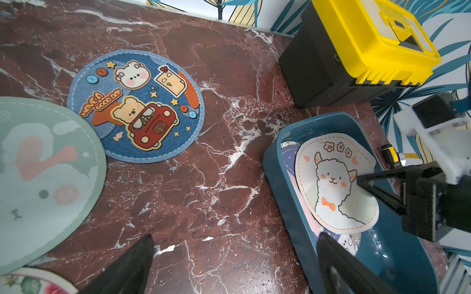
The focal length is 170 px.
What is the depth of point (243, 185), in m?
0.280
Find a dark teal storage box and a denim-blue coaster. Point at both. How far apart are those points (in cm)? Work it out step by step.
Dark teal storage box: pixel (391, 251), depth ≈ 34.8 cm
Denim-blue coaster: pixel (135, 95), depth ≈ 25.2 cm
Difference in the image plane ≈ 56.0 cm
Depth difference = 34.8 − 25.2 = 9.6 cm
Distance = √(difference in the image plane² + depth difference²) = √(56.0² + 9.6²) = 56.8 cm
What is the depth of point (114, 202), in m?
0.203
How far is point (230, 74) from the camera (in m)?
0.349
